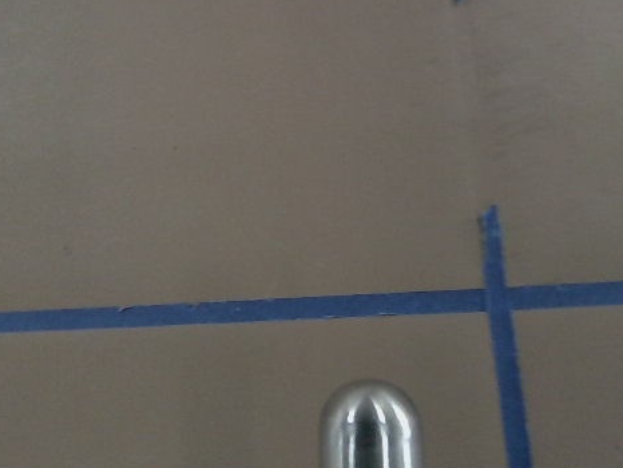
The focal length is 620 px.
Operator: How do the spot at pixel [346, 227] and the spot at pixel [32, 54] compare, which is closer to the camera?
A) the spot at pixel [32, 54] B) the spot at pixel [346, 227]
Robot: B) the spot at pixel [346, 227]
Operator: How do the spot at pixel [3, 110] and the spot at pixel [516, 371] compare, which is closer to the camera?
A) the spot at pixel [3, 110] B) the spot at pixel [516, 371]
Robot: B) the spot at pixel [516, 371]
Operator: Find the depth of the spot at pixel [618, 62].
A) 0.534m B) 1.017m C) 0.281m D) 1.934m
Robot: C) 0.281m
Operator: What's the depth of the spot at pixel [606, 6] in this frame?
A) 0.195m B) 0.289m
Robot: B) 0.289m
Operator: How far is the spot at pixel [516, 371] located from the spot at pixel [3, 110]?
A) 0.190m B) 0.279m
Robot: B) 0.279m
